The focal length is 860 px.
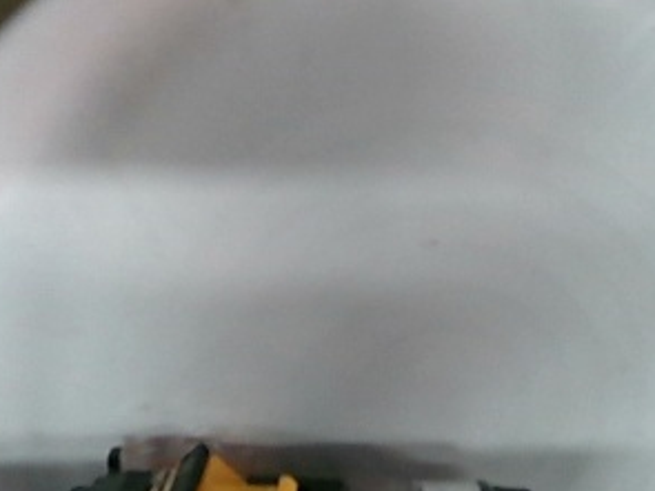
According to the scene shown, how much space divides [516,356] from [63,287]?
0.256ft

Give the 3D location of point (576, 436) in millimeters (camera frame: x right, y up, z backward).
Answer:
(45, -35, -156)

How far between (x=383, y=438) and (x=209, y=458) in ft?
0.103

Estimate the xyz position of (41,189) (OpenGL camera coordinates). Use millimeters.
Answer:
(-45, 9, -136)

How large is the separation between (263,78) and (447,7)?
0.031 meters

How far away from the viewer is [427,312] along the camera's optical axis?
0.485ft

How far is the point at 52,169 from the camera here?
13.5 centimetres

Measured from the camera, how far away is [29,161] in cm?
13.3

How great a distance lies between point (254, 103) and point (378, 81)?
0.065 ft

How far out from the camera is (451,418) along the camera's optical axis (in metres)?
0.155

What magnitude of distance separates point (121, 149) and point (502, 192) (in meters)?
0.062

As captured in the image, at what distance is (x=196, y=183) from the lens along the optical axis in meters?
0.139

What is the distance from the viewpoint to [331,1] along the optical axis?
12.9 cm

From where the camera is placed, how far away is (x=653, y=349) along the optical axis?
151 mm

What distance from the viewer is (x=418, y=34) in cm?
13.2

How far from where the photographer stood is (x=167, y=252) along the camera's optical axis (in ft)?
0.468

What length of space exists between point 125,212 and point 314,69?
0.038m

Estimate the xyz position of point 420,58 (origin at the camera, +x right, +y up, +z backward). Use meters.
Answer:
(0.015, 0.029, -0.133)
